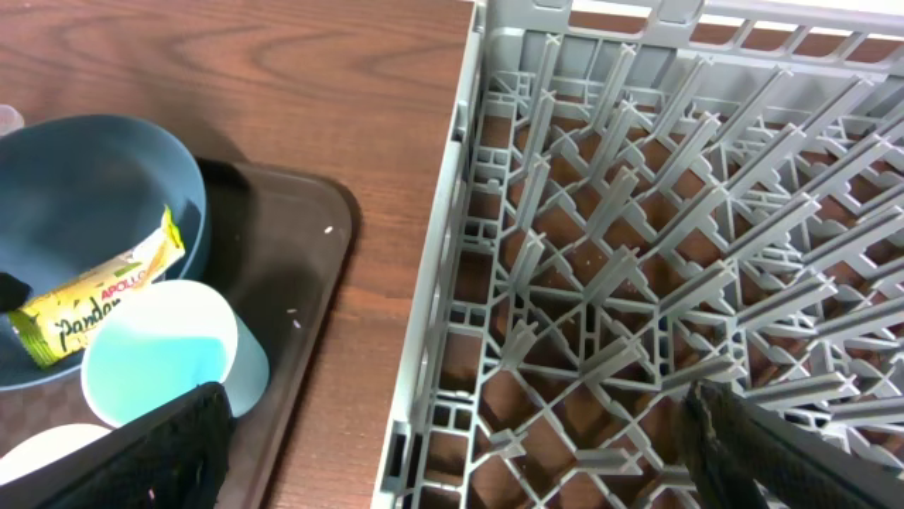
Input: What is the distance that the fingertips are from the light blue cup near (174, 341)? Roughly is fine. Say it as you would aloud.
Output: Twenty-four centimetres
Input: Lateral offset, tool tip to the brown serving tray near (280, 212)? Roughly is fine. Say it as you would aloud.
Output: Thirteen centimetres to the left
